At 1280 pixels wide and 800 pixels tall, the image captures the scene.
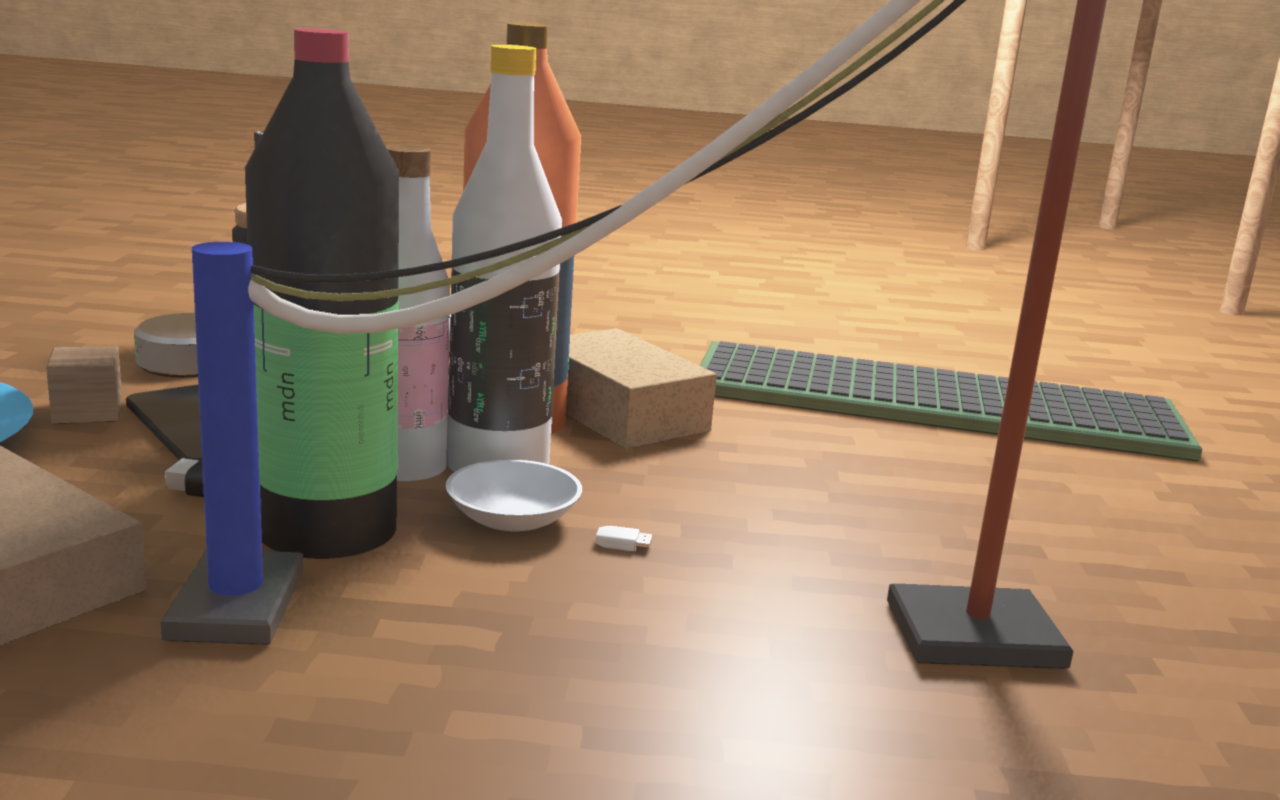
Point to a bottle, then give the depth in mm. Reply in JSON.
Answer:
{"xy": [317, 376], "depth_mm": 724}

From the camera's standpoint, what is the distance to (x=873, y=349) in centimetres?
128.2

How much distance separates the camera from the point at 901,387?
1.11 meters

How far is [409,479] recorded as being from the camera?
88.4 cm

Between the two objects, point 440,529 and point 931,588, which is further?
point 440,529

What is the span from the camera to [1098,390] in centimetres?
114.9

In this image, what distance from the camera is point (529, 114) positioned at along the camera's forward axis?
835 mm

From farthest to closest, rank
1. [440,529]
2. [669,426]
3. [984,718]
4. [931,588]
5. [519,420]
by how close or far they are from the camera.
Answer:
[669,426]
[519,420]
[440,529]
[931,588]
[984,718]

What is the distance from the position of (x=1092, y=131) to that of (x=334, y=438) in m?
2.91

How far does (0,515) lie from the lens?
2.271 ft

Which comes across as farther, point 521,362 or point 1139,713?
point 521,362

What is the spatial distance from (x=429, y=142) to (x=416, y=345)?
1.63m

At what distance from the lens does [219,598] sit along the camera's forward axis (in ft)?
2.23

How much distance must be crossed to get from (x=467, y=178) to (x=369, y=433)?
259 mm

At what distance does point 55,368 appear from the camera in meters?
0.92

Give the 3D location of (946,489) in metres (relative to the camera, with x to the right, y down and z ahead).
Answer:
(0.233, 0.068, 0.942)

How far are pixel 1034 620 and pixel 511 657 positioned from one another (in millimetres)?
306

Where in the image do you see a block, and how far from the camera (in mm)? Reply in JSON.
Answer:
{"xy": [84, 384], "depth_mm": 931}

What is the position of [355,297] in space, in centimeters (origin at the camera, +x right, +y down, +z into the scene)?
(-14.8, -5.3, 64.4)
